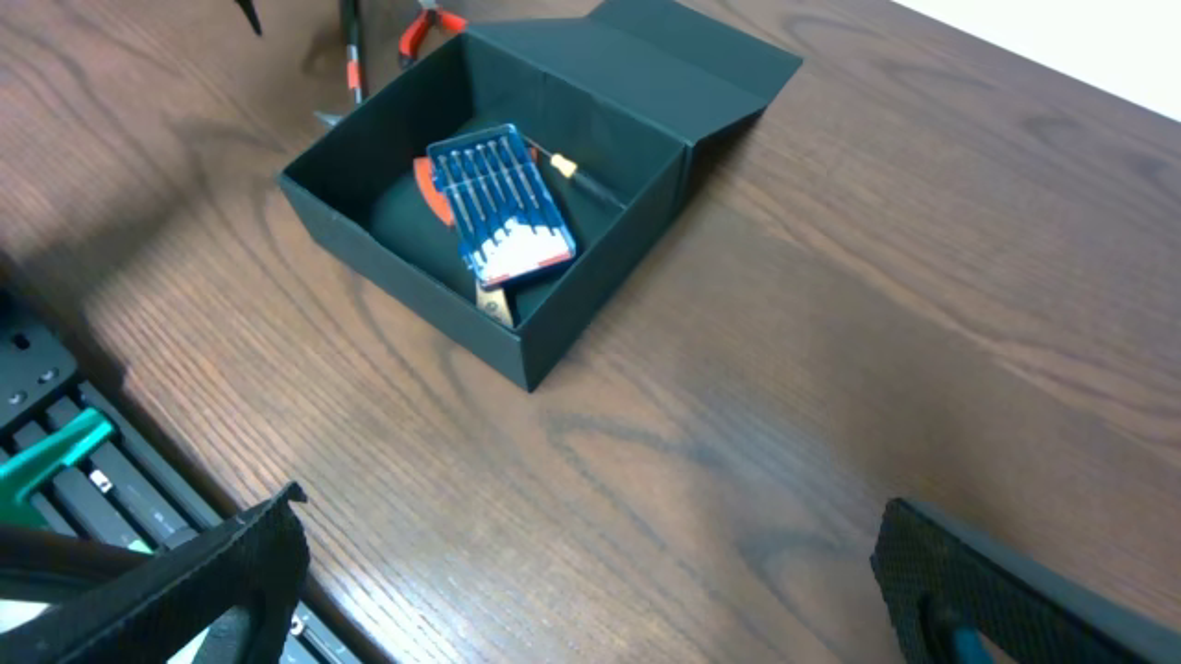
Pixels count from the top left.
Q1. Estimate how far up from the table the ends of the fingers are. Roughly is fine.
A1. approx. 265 millimeters

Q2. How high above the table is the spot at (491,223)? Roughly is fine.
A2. approx. 30 millimeters

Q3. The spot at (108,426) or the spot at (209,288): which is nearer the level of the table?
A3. the spot at (209,288)

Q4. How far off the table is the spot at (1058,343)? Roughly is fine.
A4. approx. 0 millimeters

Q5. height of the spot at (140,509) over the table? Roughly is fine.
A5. approx. 20 millimeters

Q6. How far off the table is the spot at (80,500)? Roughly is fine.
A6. approx. 18 millimeters

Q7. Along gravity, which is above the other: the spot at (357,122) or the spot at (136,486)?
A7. the spot at (357,122)

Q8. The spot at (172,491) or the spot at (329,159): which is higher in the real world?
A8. the spot at (329,159)

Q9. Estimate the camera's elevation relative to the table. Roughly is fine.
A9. approx. 365 millimeters

